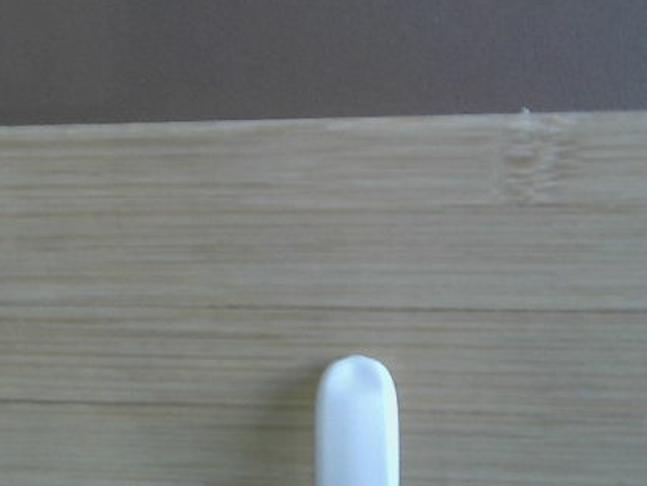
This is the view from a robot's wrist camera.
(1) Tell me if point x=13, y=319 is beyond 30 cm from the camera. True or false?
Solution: false
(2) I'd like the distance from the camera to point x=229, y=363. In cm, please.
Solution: around 15.8 cm
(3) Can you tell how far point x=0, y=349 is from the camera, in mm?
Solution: around 161 mm
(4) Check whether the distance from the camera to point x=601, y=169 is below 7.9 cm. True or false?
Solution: false
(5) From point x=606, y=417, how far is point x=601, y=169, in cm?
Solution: around 5.2 cm
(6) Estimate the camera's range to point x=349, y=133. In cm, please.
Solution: around 15.3 cm
